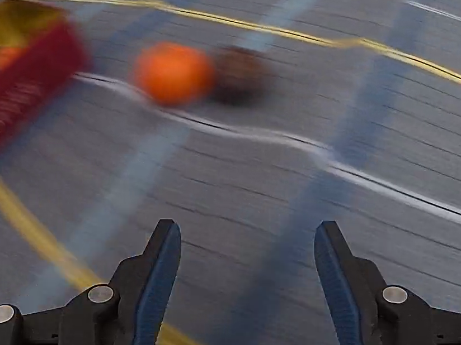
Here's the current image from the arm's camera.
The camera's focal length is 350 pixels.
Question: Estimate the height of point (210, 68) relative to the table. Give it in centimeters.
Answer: 2.1

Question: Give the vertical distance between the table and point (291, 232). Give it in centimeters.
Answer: 0.0

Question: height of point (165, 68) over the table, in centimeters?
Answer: 2.8

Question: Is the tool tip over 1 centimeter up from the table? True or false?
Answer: true

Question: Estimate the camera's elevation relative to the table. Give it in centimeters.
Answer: 14.4

